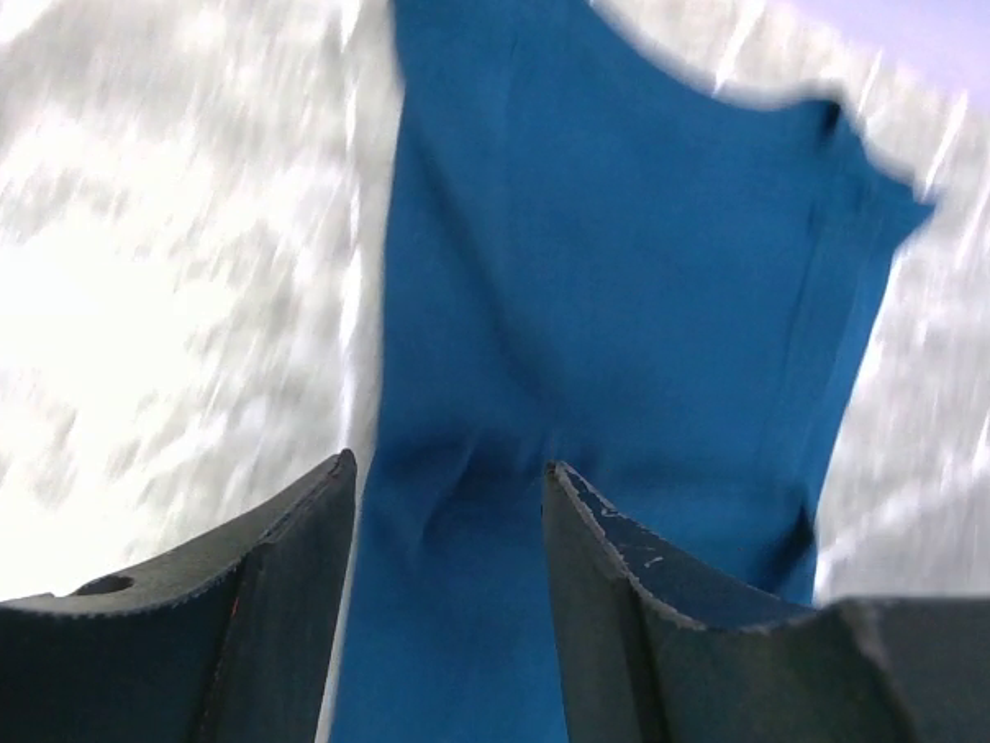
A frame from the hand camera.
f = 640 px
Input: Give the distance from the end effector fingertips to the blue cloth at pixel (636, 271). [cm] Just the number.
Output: 16.8
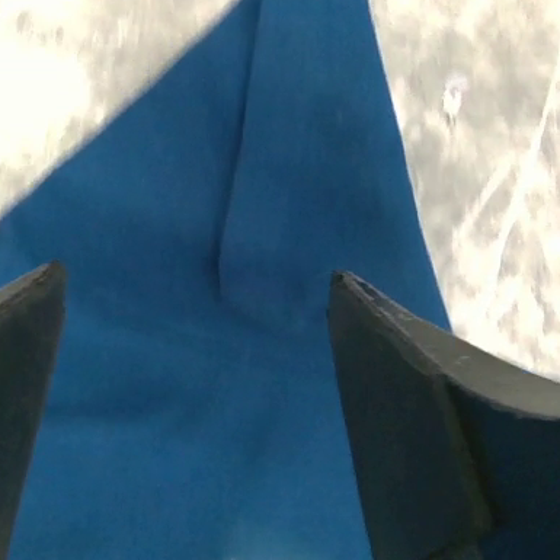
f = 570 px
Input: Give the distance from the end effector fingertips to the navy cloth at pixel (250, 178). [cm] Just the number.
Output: 7.8
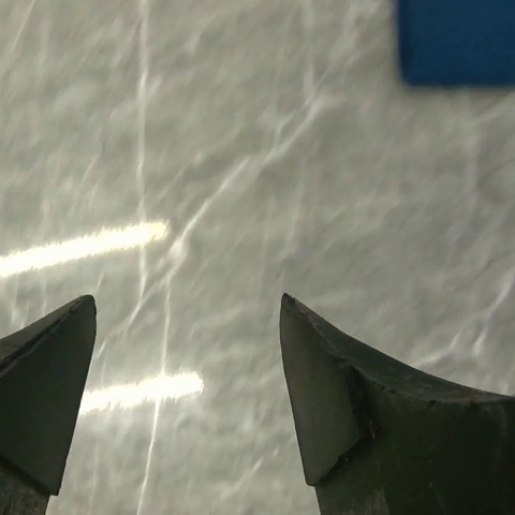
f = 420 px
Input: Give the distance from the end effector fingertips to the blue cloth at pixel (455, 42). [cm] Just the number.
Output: 25.9
